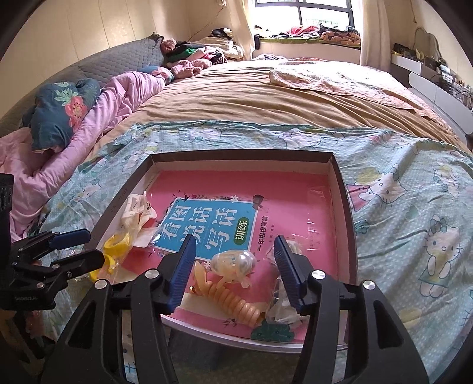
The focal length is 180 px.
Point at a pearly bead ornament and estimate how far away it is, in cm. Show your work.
Pixel: (233, 263)
Edges: (210, 260), (252, 271)
Span in pixels = √((252 − 210)² + (271 − 260)²) = 43 px
Physical span ≈ 3.6 cm
Distance = focal length × physical span / span in pixels = 180 × 3.6 / 43 = 15.1 cm
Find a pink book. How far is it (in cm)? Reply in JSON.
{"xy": [296, 192], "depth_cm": 22.5}
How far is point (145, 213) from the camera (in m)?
0.22
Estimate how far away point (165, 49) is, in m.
1.44
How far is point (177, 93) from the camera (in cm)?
79.7
